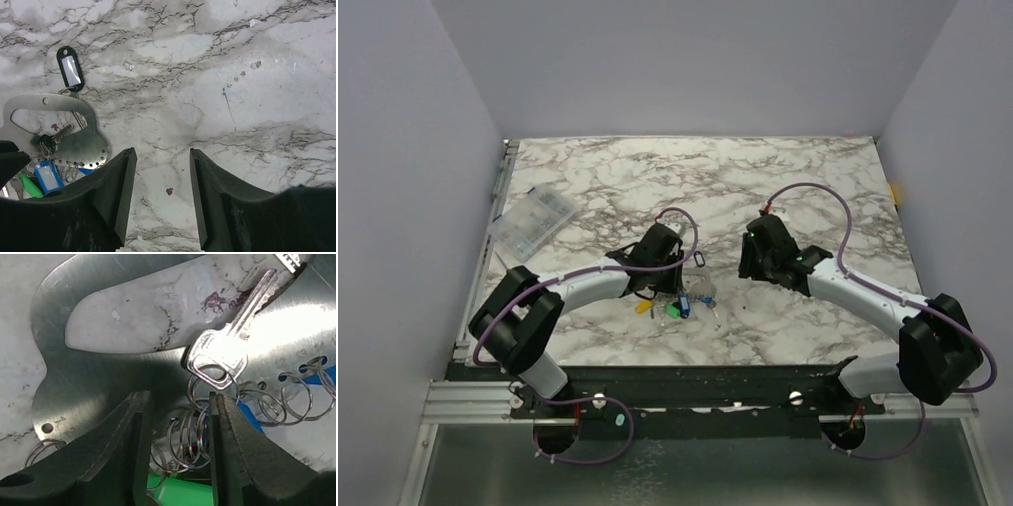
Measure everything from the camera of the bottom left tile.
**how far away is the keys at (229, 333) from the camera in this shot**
Estimated at 6.5 inches.

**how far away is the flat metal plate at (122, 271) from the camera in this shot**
Estimated at 6.0 inches.

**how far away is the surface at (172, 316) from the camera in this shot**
Estimated at 6.4 inches.

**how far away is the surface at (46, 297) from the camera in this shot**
Estimated at 5.9 inches.

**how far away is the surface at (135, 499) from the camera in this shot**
Estimated at 4.8 inches.

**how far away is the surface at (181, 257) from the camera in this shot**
Estimated at 6.1 inches.

